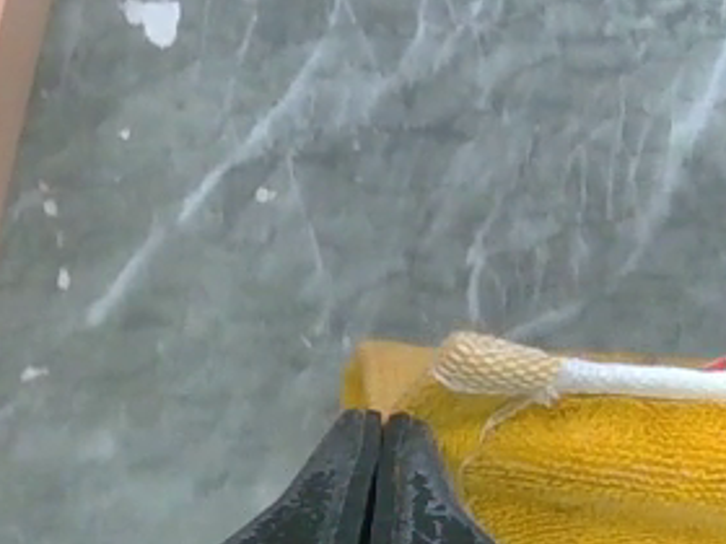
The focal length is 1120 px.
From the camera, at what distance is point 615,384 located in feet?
0.515

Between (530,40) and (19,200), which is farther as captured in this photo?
(530,40)

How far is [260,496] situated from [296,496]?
133mm

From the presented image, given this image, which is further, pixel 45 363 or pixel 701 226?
pixel 701 226

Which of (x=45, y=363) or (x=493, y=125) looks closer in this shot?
(x=45, y=363)

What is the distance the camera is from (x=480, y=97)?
0.868 ft

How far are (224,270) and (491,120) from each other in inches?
2.83

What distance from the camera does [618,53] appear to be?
272 mm

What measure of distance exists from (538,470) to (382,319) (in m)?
0.095

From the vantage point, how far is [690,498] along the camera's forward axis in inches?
6.46

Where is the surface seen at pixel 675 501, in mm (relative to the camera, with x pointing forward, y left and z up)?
(165, -47, -34)

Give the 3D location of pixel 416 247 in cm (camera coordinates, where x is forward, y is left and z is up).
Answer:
(25.6, -1.3, 0.5)

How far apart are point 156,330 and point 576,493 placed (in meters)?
0.112

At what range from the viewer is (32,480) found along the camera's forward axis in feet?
0.771

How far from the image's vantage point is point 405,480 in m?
0.115

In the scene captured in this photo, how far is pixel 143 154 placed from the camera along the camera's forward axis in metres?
0.251

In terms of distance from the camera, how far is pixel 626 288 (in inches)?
10.29

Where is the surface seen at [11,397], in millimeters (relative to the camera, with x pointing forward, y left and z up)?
(237, 73, -26)

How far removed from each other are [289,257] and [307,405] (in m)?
0.033

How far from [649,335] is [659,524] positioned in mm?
96

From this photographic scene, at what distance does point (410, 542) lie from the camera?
98mm
